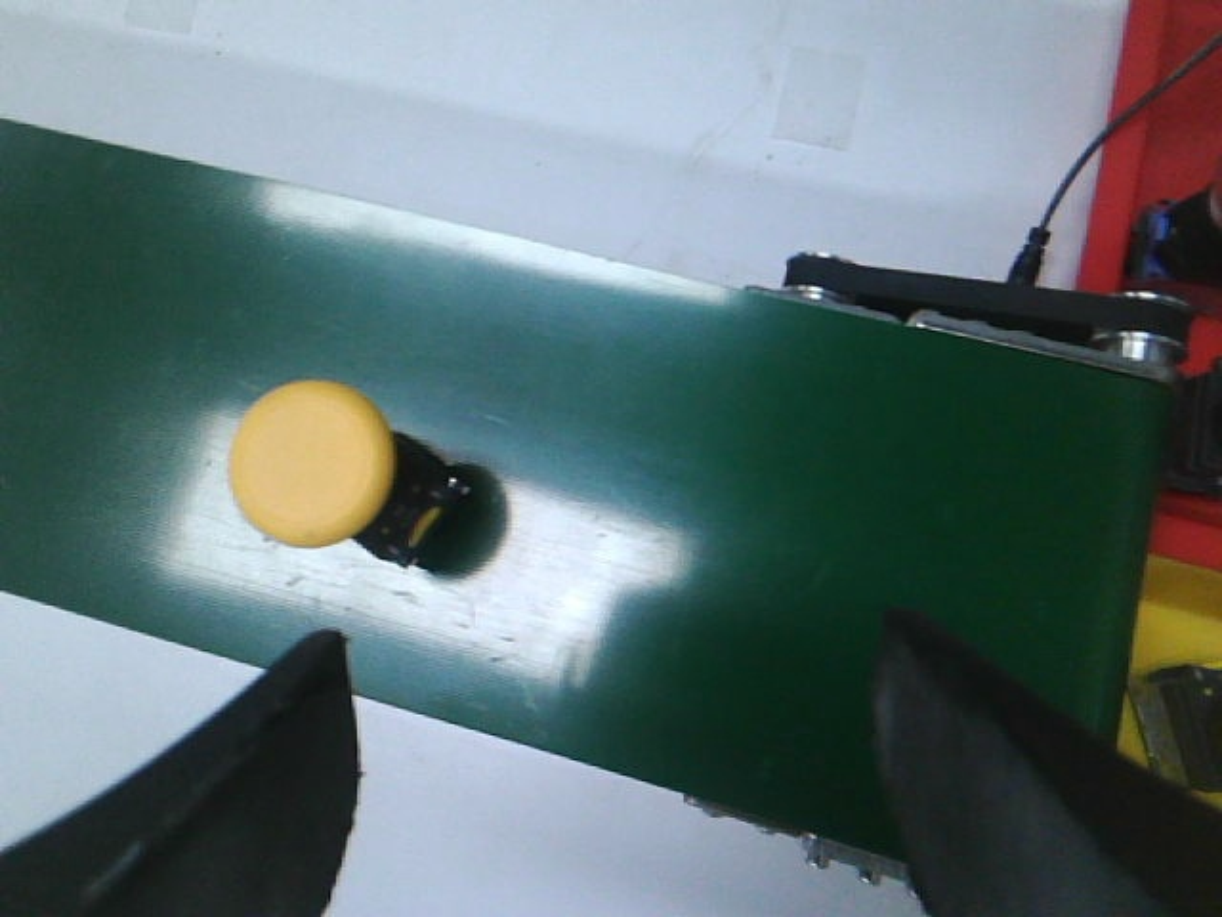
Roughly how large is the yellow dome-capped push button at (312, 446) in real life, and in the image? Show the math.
True size ≈ 2.8 cm
Edge pixels: (312, 381), (312, 545)
Size in pixels = 545 − 381 = 164 px
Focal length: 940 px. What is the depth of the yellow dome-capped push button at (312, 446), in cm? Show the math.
Depth = focal length × true size / size in pixels = 940 × 2.8 / 164 = 16.0 cm
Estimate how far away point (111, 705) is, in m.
0.351
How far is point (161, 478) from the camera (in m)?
0.289
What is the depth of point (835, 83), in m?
0.374
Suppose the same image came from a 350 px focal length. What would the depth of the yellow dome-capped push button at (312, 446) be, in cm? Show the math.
Depth = focal length × true size / size in pixels = 350 × 2.8 / 164 = 6.0 cm
